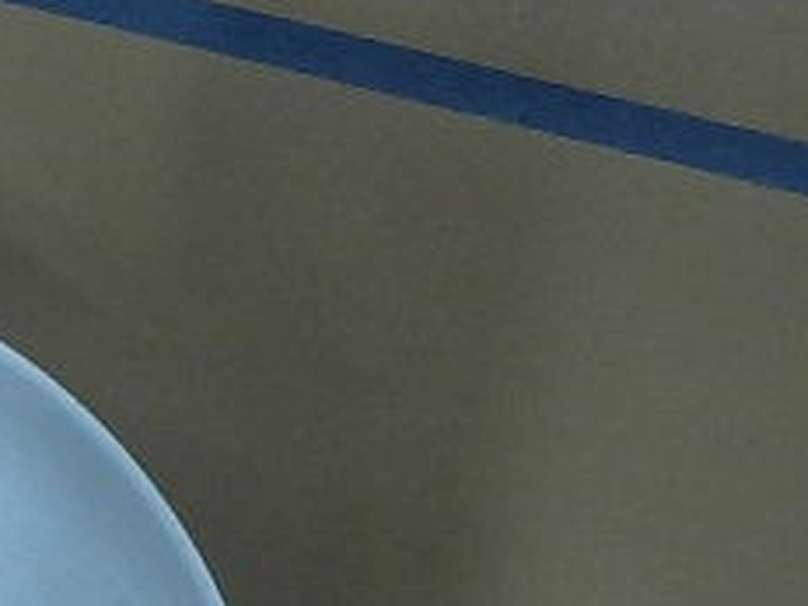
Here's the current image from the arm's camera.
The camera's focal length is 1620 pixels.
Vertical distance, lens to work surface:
32.1 centimetres
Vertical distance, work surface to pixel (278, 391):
0.0 centimetres
